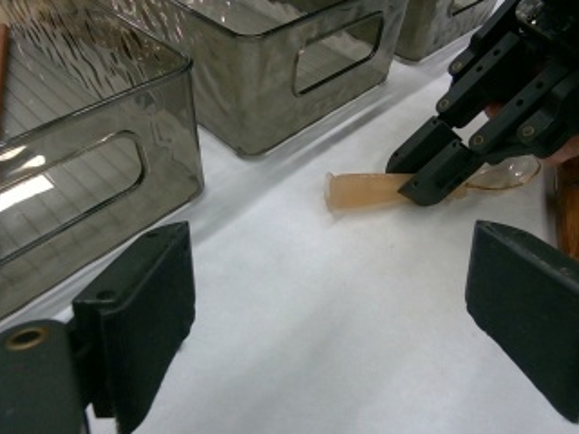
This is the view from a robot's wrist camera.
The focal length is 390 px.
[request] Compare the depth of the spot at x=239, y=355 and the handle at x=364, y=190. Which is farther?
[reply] The handle at x=364, y=190.
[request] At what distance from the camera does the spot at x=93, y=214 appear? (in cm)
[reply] Approximately 16.8 cm.
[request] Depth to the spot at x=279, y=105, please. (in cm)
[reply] Approximately 22.5 cm.
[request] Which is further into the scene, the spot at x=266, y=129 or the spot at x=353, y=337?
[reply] The spot at x=266, y=129.
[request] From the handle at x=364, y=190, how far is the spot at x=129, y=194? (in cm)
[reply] Approximately 11.9 cm.
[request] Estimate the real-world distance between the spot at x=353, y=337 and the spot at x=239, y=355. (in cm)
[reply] Approximately 5.0 cm.
